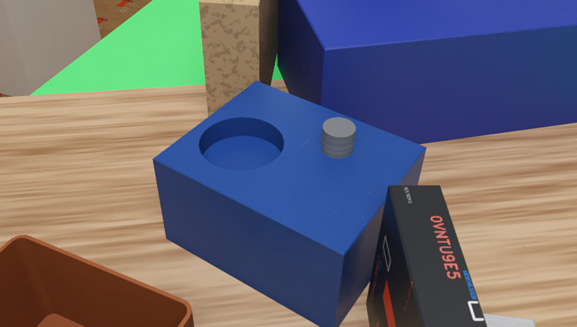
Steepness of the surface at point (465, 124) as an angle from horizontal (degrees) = 90
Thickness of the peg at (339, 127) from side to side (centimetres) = 1.5
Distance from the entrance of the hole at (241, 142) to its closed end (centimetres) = 1.2
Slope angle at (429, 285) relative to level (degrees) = 0
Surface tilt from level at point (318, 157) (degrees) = 0
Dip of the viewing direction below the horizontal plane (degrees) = 41
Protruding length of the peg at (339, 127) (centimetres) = 1.2
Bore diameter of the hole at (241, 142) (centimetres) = 3.9
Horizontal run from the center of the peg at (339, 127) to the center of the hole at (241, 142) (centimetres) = 4.4
